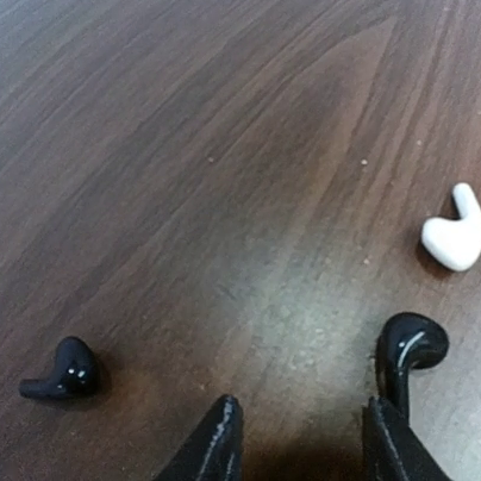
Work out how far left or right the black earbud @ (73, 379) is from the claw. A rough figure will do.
Left 0.06 m
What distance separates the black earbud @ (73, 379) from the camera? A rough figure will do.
~0.09 m
